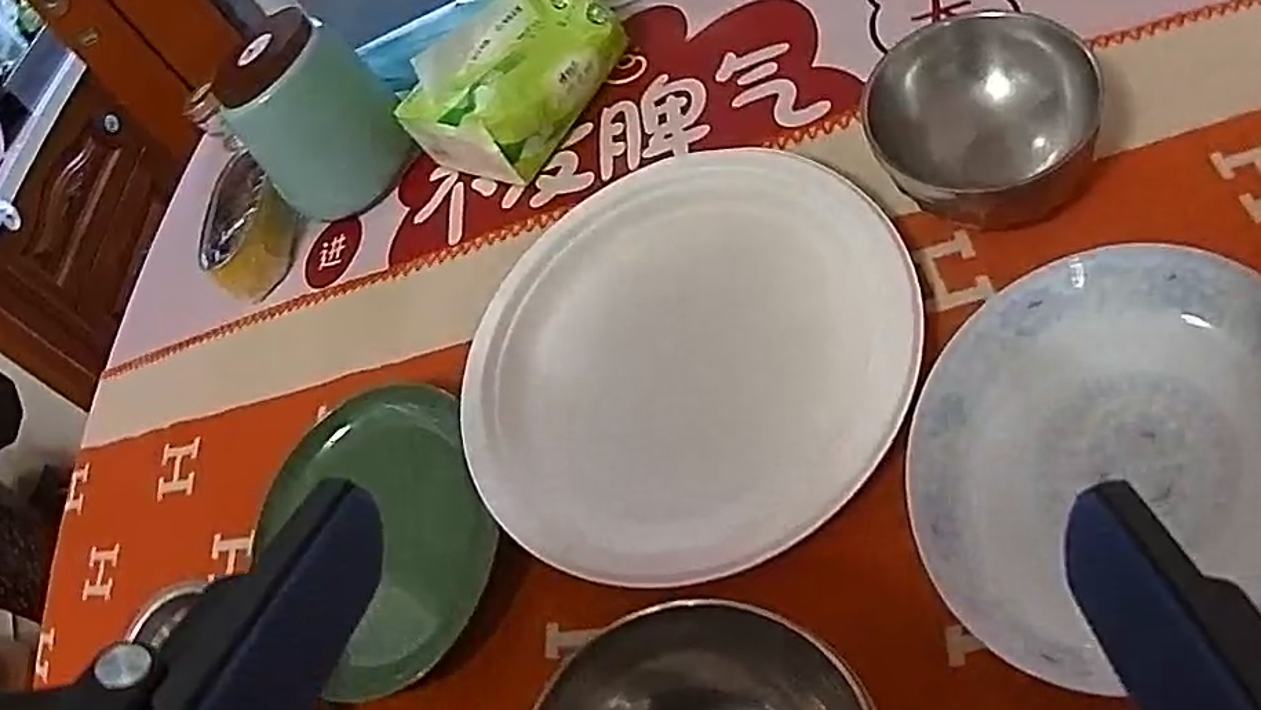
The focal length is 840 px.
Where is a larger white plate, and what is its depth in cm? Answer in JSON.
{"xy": [693, 367], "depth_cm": 39.5}
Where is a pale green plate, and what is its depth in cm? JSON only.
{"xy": [394, 441], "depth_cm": 42.3}
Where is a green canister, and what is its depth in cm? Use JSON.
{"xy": [303, 106], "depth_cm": 51.2}
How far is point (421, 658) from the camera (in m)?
0.34
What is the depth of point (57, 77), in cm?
129.1
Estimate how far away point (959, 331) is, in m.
0.32
